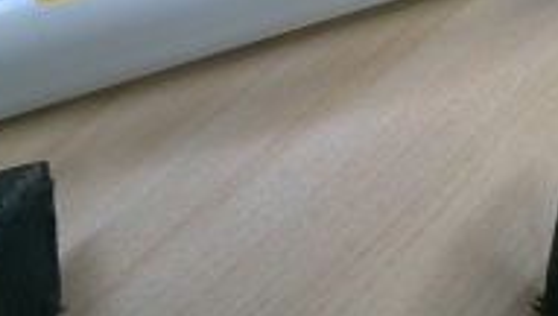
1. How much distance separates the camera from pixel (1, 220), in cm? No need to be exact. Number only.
7
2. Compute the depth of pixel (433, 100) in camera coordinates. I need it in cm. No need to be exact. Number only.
12
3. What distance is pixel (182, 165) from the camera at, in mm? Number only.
114
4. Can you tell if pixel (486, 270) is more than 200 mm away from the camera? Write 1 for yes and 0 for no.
0
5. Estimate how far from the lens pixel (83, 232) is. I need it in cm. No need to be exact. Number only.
11
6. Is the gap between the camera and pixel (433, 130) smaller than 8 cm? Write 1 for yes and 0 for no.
0
